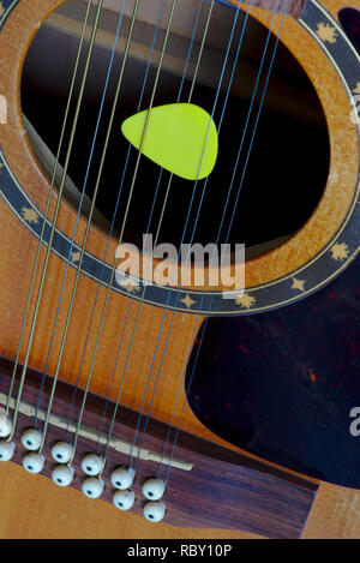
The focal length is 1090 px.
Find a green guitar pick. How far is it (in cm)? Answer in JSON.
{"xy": [177, 138], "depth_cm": 33.7}
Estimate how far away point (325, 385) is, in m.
0.355
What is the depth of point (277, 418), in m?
0.361
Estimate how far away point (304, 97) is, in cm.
36.4
